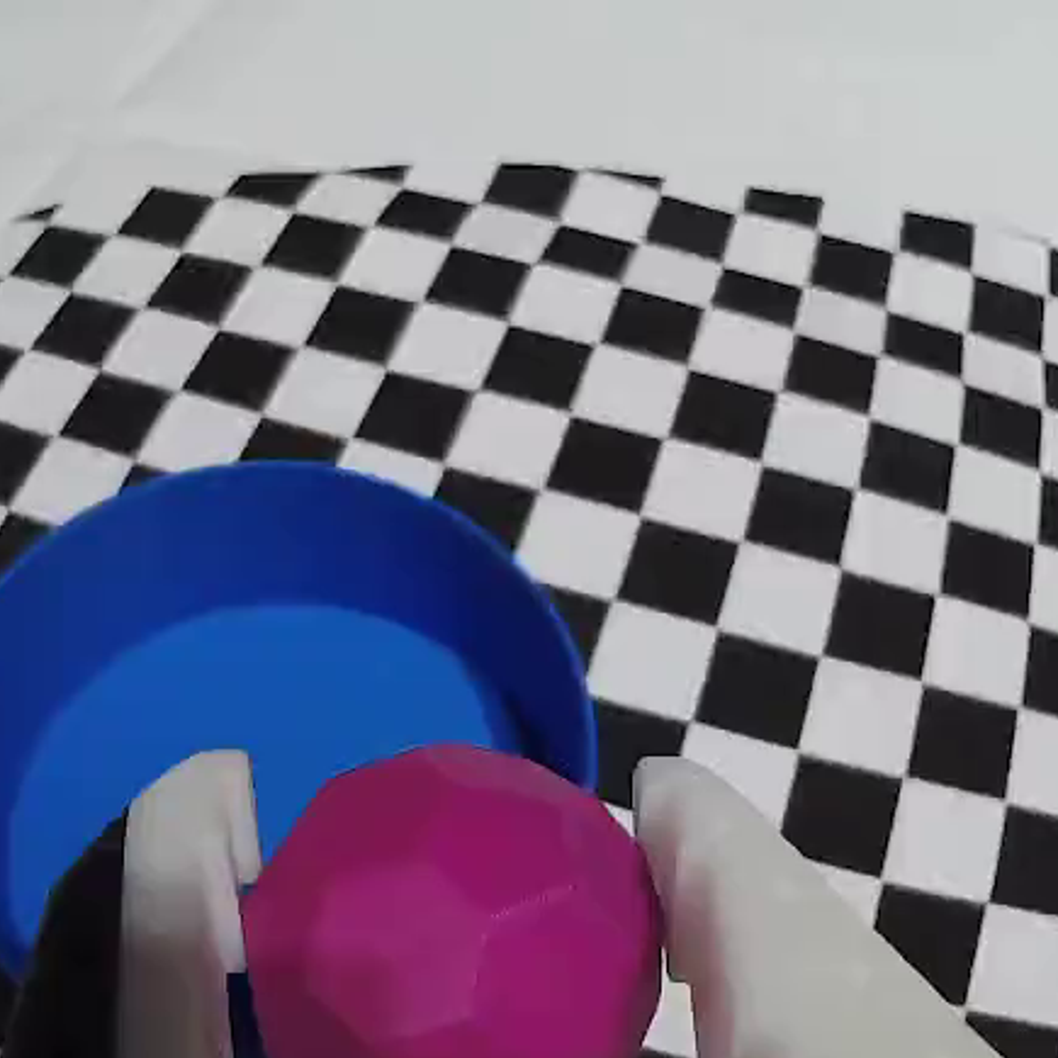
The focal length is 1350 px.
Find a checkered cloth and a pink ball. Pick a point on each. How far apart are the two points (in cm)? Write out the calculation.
Checkered cloth: at (837, 475), depth ≈ 26.7 cm
Pink ball: at (448, 923), depth ≈ 9.9 cm
Difference in the image plane ≈ 8.6 cm
Depth difference = 26.7 - 9.9 = 16.8 cm
Straight-line distance = √(difference in the image plane² + depth difference²) = √(8.6² + 16.8²) = 18.9 cm
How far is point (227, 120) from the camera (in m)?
0.336
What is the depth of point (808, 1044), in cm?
8.0
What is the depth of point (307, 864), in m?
0.108
